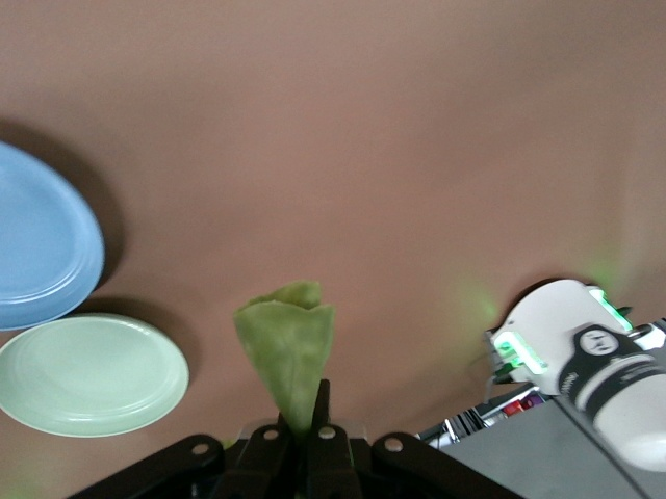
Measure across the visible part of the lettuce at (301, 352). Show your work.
True span ≈ 2.8 cm
Edge pixels: (260, 377), (333, 334)
Apparent span = √((333 − 260)² + (377 − 334)²) = 85 px
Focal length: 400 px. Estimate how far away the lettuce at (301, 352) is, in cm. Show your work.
Distance = focal length × true span ÷ apparent span = 400 × 2.8 ÷ 85 = 13.2 cm
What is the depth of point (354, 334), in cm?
56.1
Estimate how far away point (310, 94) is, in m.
0.373
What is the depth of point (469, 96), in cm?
41.3
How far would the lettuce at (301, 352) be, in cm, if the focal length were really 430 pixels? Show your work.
Distance = focal length × true span ÷ apparent span = 430 × 2.8 ÷ 85 = 14.2 cm
